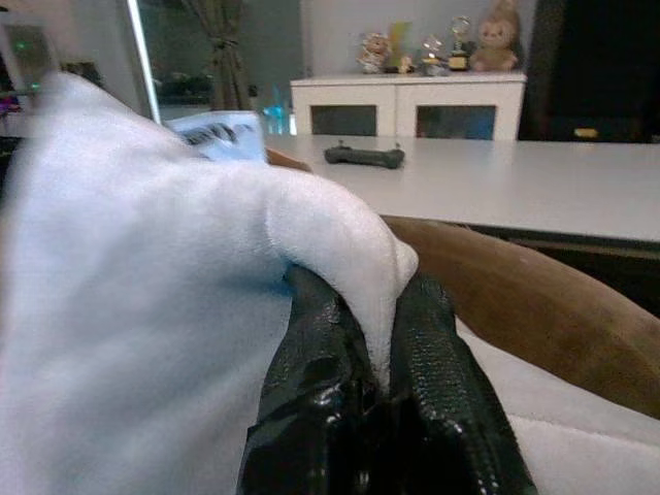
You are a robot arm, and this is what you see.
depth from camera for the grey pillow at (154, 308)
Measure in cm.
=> 10.2 centimeters.
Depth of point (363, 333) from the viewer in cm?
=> 7.1 centimeters.
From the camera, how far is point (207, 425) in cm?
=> 9.8 centimeters.
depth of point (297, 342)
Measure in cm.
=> 6.6 centimeters.
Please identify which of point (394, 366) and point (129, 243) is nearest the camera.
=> Point (394, 366).
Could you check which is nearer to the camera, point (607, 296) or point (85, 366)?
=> Point (85, 366).
